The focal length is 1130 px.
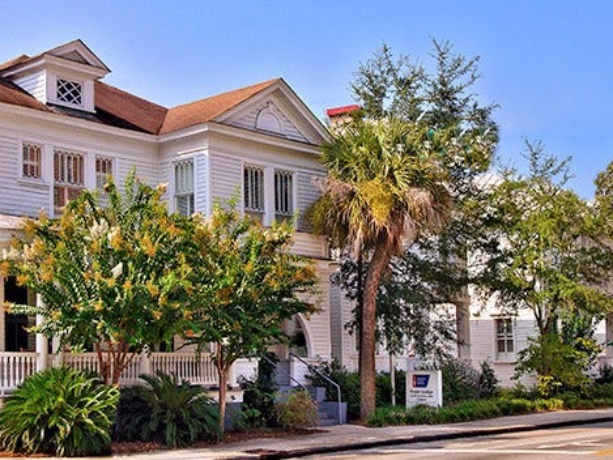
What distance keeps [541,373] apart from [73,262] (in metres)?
19.0

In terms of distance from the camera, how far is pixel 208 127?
29097 mm

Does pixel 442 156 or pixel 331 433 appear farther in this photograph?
pixel 442 156

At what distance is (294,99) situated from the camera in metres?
32.0

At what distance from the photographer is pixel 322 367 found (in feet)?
103

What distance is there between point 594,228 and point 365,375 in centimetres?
1083

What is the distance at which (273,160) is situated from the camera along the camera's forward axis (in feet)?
103

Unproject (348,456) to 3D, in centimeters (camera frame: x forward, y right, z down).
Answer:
(2147, 79, 430)

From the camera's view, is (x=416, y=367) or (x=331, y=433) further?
(x=416, y=367)

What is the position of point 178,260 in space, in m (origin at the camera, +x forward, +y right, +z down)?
(21.87, -2.48, 0.59)

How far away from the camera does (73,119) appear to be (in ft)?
91.2

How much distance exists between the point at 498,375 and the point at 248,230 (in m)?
24.6

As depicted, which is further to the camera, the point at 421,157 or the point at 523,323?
the point at 523,323

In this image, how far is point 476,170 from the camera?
35.3m

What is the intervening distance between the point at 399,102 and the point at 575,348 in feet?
35.0

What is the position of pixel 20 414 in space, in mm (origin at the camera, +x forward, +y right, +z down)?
(21421, -5437, 3513)

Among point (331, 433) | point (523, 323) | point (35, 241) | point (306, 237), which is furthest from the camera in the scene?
point (523, 323)

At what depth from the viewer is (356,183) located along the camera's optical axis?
29.7 meters

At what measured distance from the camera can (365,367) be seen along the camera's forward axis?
29596 millimetres

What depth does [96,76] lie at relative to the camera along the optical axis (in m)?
29.7

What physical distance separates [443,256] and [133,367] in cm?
1296

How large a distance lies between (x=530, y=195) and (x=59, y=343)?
1820 cm

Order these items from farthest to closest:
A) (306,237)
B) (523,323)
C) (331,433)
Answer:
(523,323)
(306,237)
(331,433)
